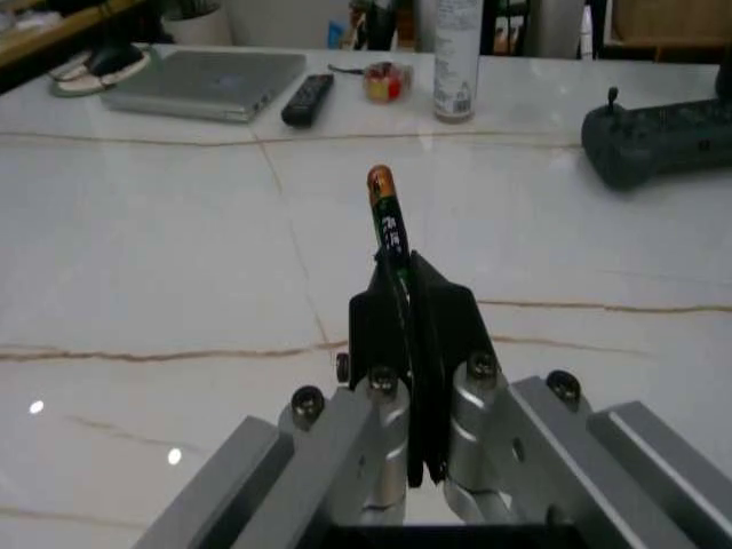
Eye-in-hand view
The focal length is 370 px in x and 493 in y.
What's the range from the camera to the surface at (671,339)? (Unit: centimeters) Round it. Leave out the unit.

25

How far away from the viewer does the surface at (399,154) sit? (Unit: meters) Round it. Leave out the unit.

0.44

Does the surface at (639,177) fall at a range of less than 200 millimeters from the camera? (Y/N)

N

